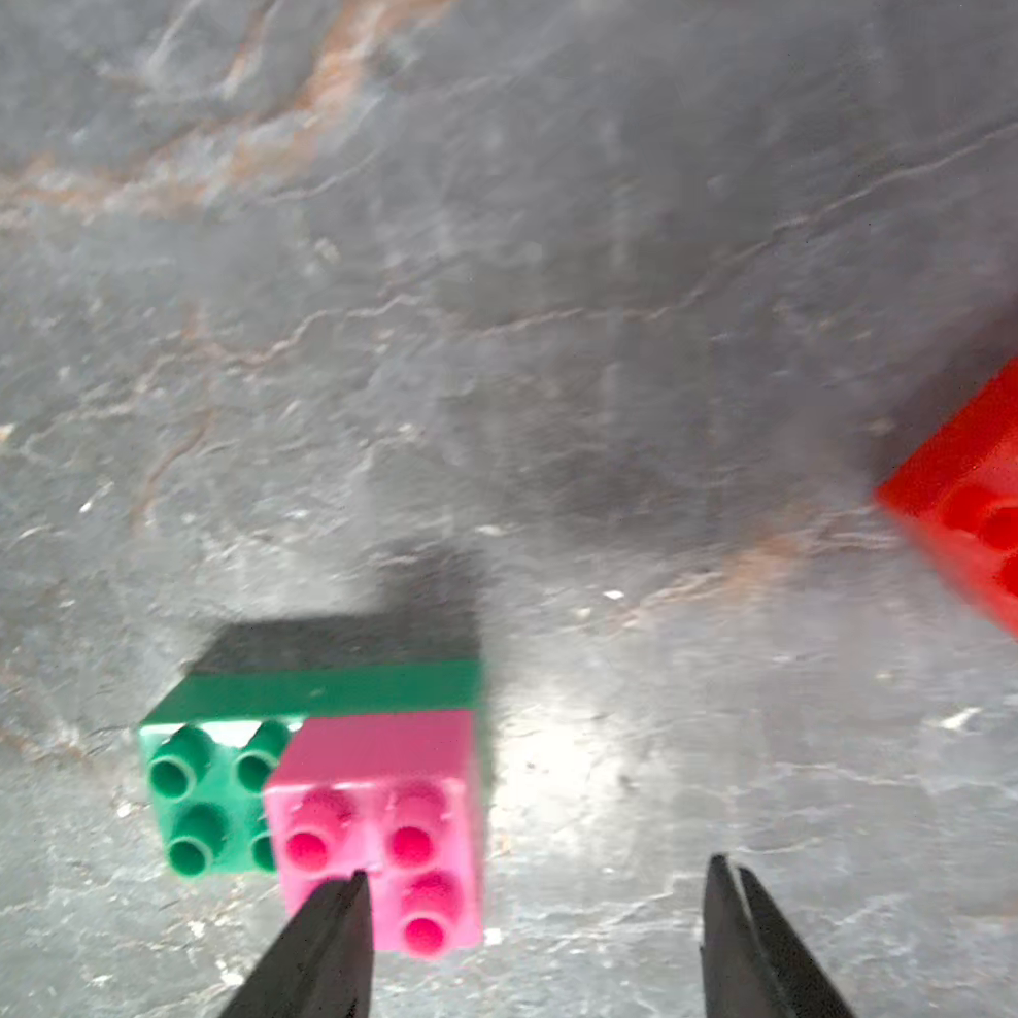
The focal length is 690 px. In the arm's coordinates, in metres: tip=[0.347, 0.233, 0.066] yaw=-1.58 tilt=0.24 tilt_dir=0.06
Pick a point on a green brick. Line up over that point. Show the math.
Green brick: at (214, 736)
Where the gripper would land: (536, 732)
Gap right in the picture ≈ -0.061 m
Gap up in the picture ≈ 0.007 m
Picture right, in the arm's axes = (cos(yaw), sin(yaw)) = (cos(-1.58), sin(-1.58)) = (-0.009, -1.000)
Picture up, in the arm's axes = (-sin(yaw), cos(yaw)) = (1.000, -0.009)
Move = gap right * picture right + gap up * picture up = -0.061 * (-0.009, -1.000) + 0.007 * (1.000, -0.009) = (0.008, 0.061) m
New position = tip + move = (0.347, 0.233) + (0.008, 0.061) = (0.355, 0.294) m
Length of the move = sqrt(0.008^2 + 0.061^2) = 0.062 m
Lined up before moving (within 0.02 m)? 0.062 >= 0.02, so no
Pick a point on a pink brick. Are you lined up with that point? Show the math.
Pink brick: at (372, 791)
Where the gripper would land: (536, 732)
Gap right in the picture ≈ -0.026 m
Gap up in the picture ≈ 0.009 m, after correcting for the viewing angle (in raw pixels, the point is below the landing spot)
Picture right, in the arm's axes = (cos(yaw), sin(yaw)) = (cos(-1.58), sin(-1.58)) = (-0.009, -1.000)
Picture up, in the arm's axes = (-sin(yaw), cos(yaw)) = (1.000, -0.009)
Move = gap right * picture right + gap up * picture up = -0.026 * (-0.009, -1.000) + 0.009 * (1.000, -0.009) = (0.009, 0.026) m
New position = tip + move = (0.347, 0.233) + (0.009, 0.026) = (0.356, 0.259) m
Length of the move = sqrt(0.009^2 + 0.026^2) = 0.028 m
Lined up (within 0.02 m)? 0.028 >= 0.02, so no
